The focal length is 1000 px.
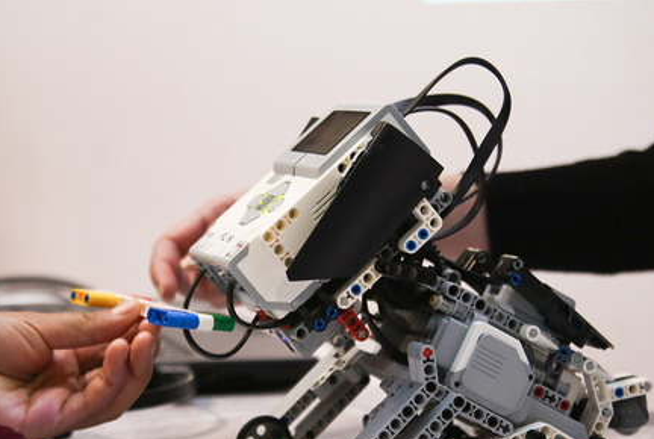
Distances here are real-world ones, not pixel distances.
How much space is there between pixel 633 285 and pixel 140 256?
3.99 ft

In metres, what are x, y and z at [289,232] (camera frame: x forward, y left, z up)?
(0.69, 0.03, -0.01)

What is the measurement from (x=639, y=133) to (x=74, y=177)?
1460mm

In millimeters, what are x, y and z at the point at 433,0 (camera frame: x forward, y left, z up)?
(2016, -214, 438)

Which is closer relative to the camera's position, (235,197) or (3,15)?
(235,197)

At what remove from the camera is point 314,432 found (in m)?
0.88

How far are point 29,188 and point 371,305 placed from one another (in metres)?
2.07

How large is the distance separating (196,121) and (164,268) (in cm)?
143

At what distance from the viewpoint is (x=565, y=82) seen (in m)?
1.92

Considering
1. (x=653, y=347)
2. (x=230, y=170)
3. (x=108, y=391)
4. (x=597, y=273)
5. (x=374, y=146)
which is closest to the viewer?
(x=374, y=146)

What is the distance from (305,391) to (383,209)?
228mm

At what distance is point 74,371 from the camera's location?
882 mm

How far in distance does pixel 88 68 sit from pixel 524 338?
201 cm

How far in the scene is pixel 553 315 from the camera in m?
0.78

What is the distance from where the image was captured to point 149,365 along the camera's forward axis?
2.68 feet

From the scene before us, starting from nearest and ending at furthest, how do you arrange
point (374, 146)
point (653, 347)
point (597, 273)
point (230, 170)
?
point (374, 146) < point (597, 273) < point (653, 347) < point (230, 170)

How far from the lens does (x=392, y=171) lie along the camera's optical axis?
2.28 ft

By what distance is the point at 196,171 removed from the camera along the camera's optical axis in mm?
2388

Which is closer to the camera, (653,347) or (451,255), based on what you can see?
(451,255)

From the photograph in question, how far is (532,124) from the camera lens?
1.86m

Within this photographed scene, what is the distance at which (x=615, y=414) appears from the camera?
2.74 feet

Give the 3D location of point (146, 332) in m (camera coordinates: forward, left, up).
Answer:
(0.80, 0.15, -0.09)

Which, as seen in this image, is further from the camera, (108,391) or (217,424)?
(217,424)
